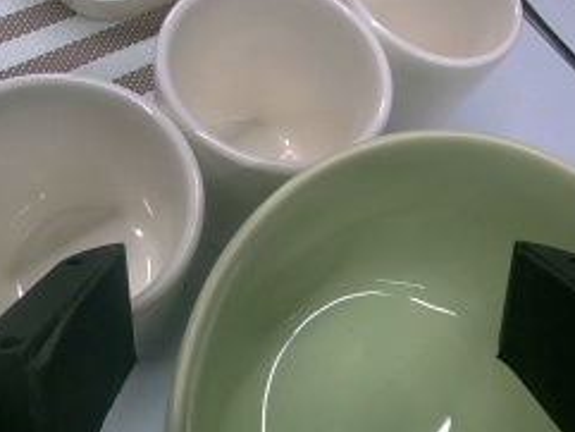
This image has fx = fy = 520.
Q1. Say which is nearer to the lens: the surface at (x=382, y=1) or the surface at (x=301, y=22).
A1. The surface at (x=301, y=22).

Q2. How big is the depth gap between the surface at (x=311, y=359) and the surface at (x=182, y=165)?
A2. 0.024 m.

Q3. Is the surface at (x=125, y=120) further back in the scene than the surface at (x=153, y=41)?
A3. Nope.

